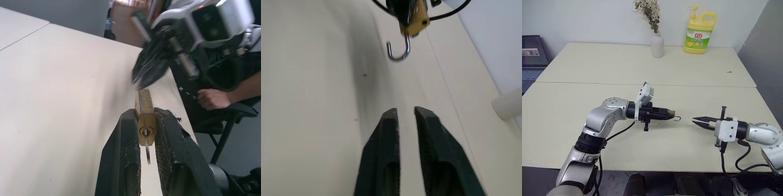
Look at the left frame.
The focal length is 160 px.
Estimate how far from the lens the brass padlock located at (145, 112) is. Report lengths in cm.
8.9 centimeters
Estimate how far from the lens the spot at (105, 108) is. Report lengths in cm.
26.4 centimeters
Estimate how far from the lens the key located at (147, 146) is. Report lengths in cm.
9.4 centimeters
